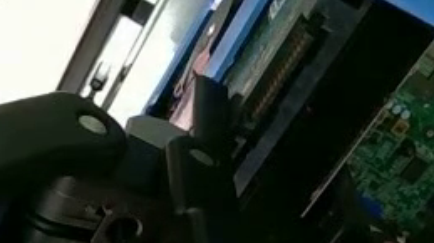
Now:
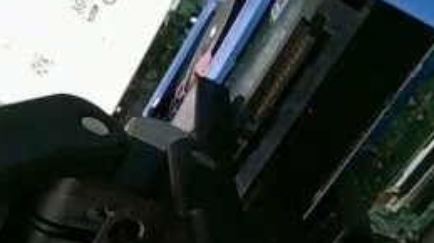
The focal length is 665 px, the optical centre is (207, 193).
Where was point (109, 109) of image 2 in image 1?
hidden
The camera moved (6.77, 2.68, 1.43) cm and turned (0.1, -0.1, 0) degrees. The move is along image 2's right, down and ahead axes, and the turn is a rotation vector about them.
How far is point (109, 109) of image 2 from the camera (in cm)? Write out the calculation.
Match in image 1: hidden, so can't triangulate
Depth by eye ~ 31.8 cm
